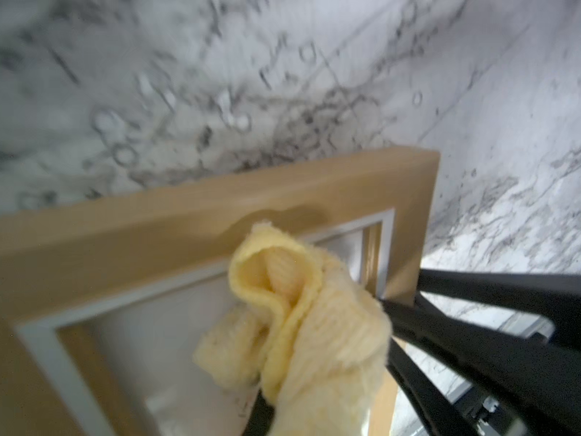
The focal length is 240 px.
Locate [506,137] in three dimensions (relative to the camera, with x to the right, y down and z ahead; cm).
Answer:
(11.7, -4.1, 13.4)

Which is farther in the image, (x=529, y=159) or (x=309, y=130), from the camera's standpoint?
(x=529, y=159)

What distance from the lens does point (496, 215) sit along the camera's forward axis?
0.161m

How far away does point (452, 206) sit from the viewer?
0.442 feet

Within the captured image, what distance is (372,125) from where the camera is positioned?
0.302 feet

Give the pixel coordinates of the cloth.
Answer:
(294,321)

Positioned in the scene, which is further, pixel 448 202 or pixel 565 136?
pixel 565 136

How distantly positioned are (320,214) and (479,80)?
0.100 metres

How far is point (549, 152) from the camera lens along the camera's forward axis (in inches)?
6.43

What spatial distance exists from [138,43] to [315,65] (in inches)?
1.84

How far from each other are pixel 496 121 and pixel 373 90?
0.084 m

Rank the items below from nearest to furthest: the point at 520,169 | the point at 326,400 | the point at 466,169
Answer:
1. the point at 326,400
2. the point at 466,169
3. the point at 520,169

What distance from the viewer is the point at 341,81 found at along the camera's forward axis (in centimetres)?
8.0

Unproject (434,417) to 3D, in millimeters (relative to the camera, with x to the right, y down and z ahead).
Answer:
(46, 60, 78)

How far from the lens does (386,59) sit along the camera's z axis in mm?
85

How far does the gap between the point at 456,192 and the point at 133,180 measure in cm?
14.7

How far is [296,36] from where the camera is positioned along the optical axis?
0.069 m

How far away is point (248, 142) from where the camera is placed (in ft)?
0.243
